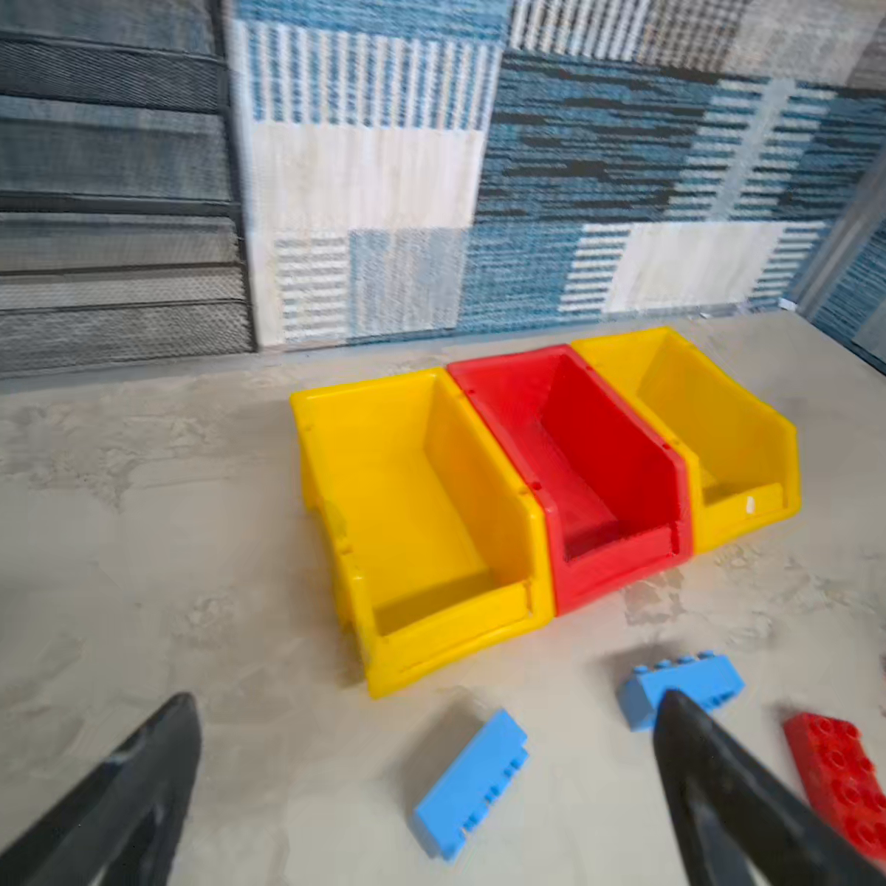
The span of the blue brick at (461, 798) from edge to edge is 2.6 centimetres.
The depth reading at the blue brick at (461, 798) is 23.0 centimetres.
